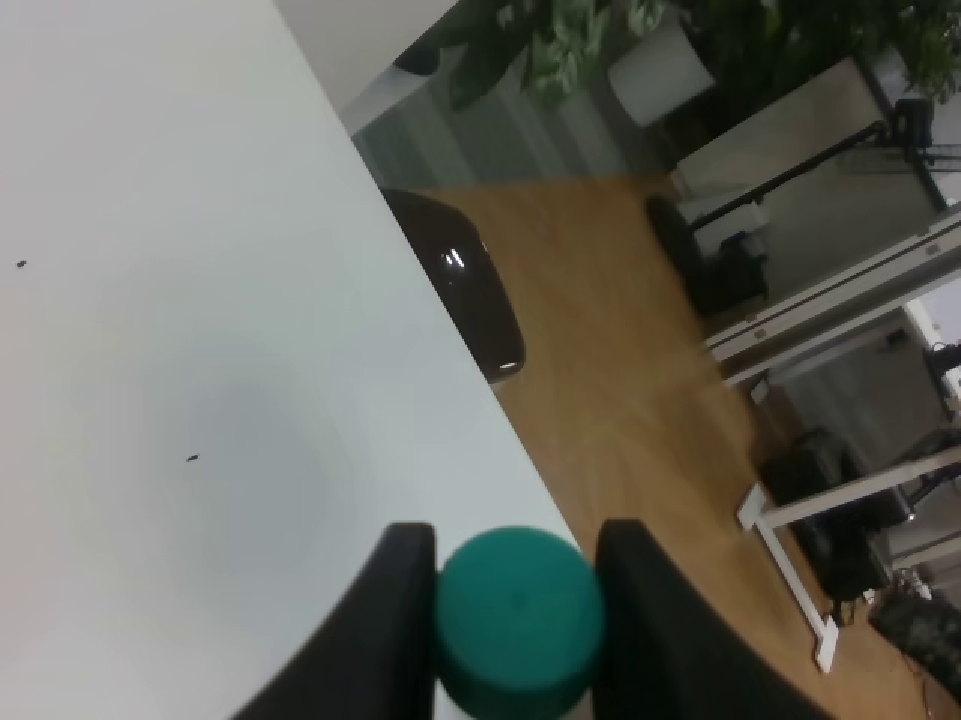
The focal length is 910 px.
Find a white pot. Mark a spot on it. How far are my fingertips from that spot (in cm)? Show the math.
Where the fingertips would meet: at (513, 586), depth ≈ 12.4 cm
White pot: at (662, 74), depth ≈ 375.0 cm
Forward = object depth - fingertip depth = 375.0 - 12.4 = 362.6 cm
Right of the fingertips ≈ 71.0 cm
Down from the fingertips ≈ -122.2 cm
Straight-line distance = √(forward² + right² + down²) = √(362.6² + 71.0² + (-122.2)²) = 389.2 cm
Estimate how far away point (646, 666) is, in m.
0.091
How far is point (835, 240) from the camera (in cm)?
378.1
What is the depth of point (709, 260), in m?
3.836
